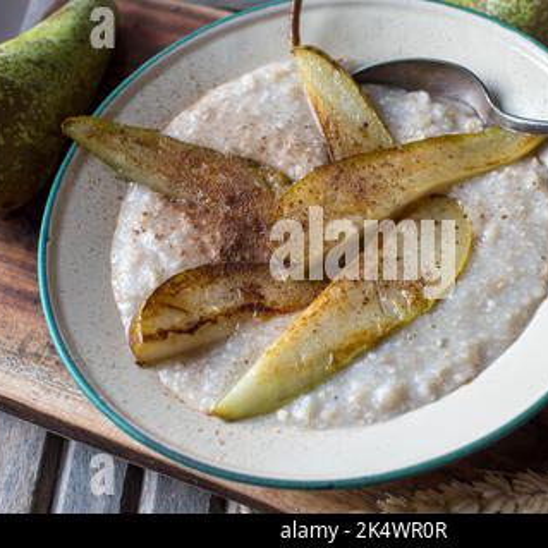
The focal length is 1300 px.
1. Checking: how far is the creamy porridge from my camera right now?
It's about 472 mm away.
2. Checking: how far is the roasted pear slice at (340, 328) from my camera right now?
It's about 474 mm away.
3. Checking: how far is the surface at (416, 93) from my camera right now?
It's about 539 mm away.
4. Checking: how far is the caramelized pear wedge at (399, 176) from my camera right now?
It's about 502 mm away.
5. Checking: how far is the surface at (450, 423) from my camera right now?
It's about 456 mm away.
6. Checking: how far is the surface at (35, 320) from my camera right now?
It's about 537 mm away.
